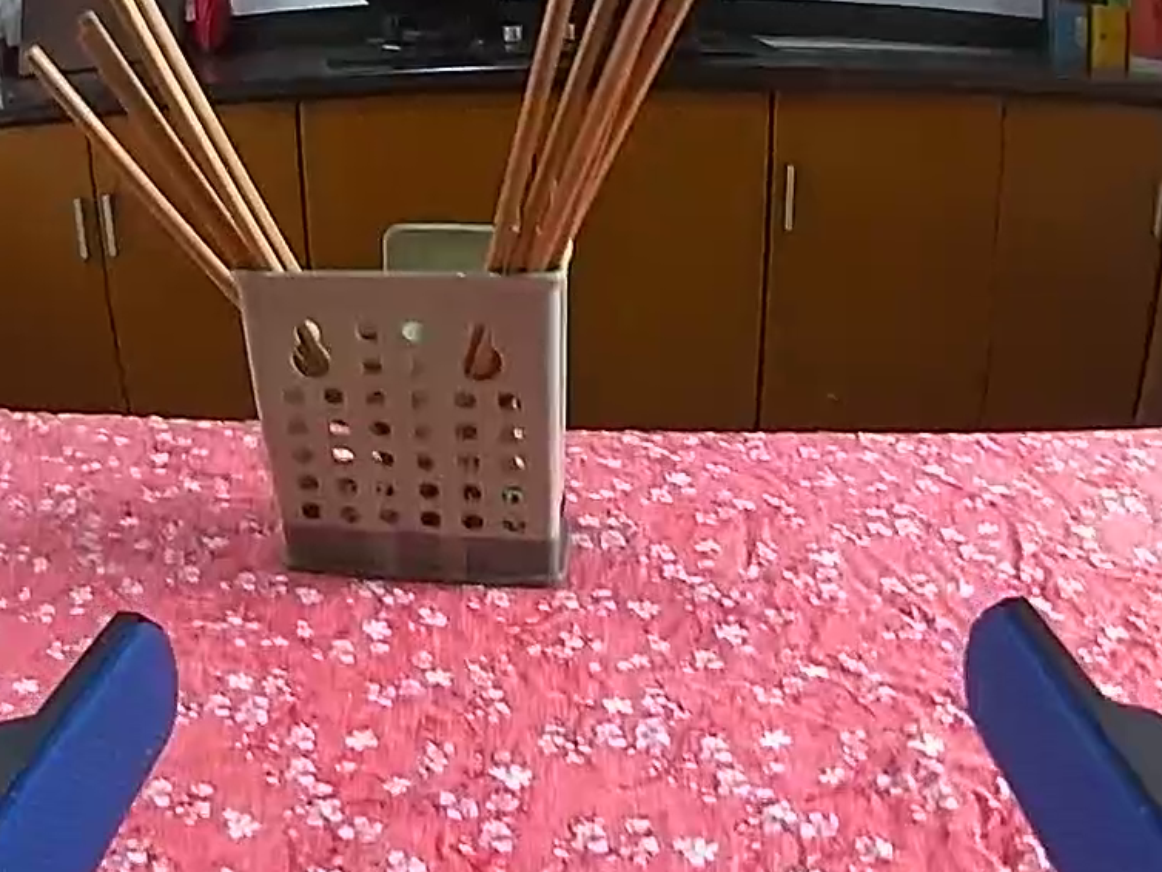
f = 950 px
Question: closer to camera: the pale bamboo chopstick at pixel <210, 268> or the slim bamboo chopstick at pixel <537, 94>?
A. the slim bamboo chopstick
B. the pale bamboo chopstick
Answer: A. the slim bamboo chopstick

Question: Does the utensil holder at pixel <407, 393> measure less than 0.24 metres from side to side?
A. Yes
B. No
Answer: A. Yes

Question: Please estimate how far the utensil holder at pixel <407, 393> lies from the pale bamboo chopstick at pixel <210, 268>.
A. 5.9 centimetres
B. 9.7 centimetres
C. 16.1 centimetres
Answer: B. 9.7 centimetres

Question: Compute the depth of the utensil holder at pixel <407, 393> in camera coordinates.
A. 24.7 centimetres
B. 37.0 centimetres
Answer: B. 37.0 centimetres

